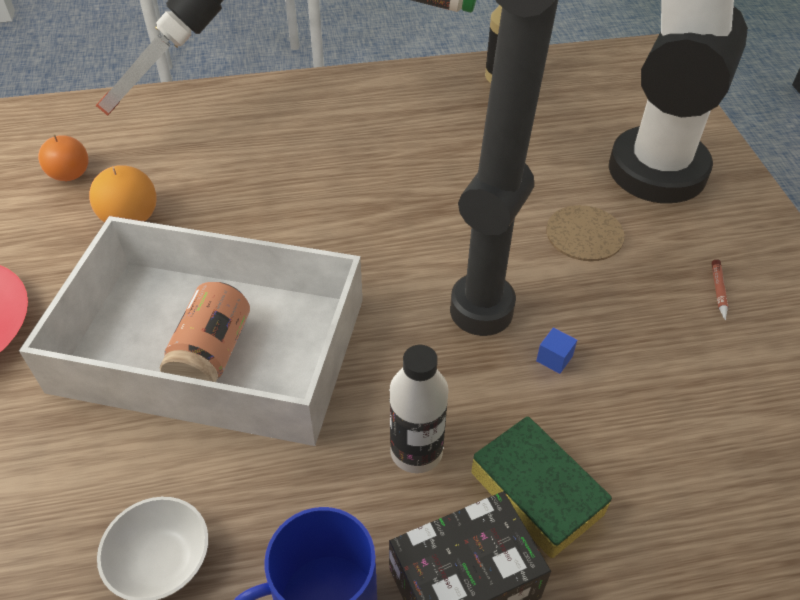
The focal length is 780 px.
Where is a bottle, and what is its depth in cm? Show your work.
Location: (418, 411)
Edges: (390, 409), (446, 409)
Apparent size = 446 - 390 = 56 px
True size ≈ 5.1 cm
Depth = focal length · true size / apparent size = 780 · 5.1 / 56 = 71.0 cm
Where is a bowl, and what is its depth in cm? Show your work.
Location: (152, 549)
Edges: (98, 548), (206, 548)
Apparent size = 206 - 98 = 108 px
True size ≈ 9.4 cm
Depth = focal length · true size / apparent size = 780 · 9.4 / 108 = 67.9 cm
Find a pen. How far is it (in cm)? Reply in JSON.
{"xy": [720, 287], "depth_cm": 92.6}
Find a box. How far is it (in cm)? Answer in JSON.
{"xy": [470, 556], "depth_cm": 65.7}
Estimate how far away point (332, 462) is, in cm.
78.5
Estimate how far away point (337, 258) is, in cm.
86.9
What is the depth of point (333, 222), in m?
1.011
